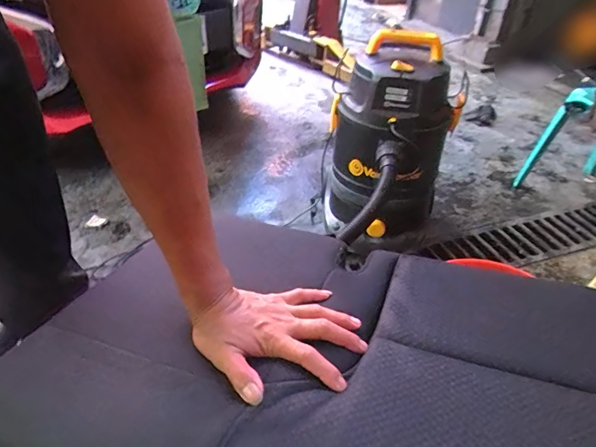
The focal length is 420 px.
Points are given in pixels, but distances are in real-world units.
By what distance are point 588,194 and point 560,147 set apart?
39.6cm

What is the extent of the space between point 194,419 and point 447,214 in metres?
1.382

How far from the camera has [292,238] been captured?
2.101ft

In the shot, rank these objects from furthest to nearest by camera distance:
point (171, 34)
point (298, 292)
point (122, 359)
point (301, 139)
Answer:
point (301, 139) → point (298, 292) → point (122, 359) → point (171, 34)

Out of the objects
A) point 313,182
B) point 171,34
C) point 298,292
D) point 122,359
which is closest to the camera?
point 171,34

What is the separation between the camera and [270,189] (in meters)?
1.751

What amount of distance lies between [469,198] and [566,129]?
2.063ft

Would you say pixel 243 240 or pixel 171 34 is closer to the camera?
pixel 171 34

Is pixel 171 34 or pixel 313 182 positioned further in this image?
pixel 313 182

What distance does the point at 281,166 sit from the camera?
1.931 meters

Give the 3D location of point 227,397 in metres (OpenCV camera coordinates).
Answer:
(-0.064, 0.157, 0.380)

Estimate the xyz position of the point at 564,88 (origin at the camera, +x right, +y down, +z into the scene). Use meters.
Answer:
(1.545, -0.786, 2.446)

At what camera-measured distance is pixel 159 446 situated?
0.346 m

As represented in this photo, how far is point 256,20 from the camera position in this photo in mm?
2180

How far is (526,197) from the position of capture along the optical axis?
5.312 ft

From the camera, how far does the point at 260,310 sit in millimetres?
452

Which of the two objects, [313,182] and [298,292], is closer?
[298,292]

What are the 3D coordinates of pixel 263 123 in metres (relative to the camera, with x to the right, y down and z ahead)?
(-0.189, -0.551, 2.328)

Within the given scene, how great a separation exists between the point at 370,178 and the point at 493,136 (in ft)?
4.138

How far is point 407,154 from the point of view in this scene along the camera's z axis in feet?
3.508

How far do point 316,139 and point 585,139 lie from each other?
1.201 m

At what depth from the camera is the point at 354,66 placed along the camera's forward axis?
3.821ft

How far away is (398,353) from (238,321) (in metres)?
0.170
